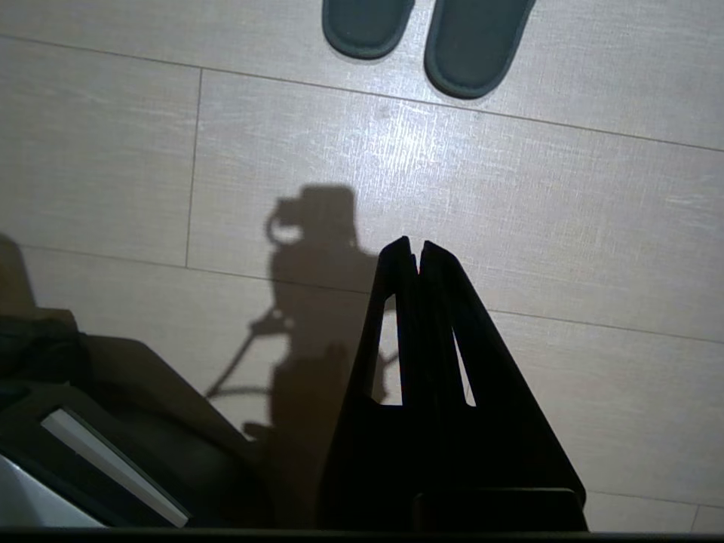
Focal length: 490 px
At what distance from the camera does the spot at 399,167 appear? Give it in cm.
48.6
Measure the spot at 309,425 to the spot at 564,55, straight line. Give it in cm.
46.1
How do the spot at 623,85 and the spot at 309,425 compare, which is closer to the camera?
spot at 623,85
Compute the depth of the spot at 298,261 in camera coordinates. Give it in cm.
50.6
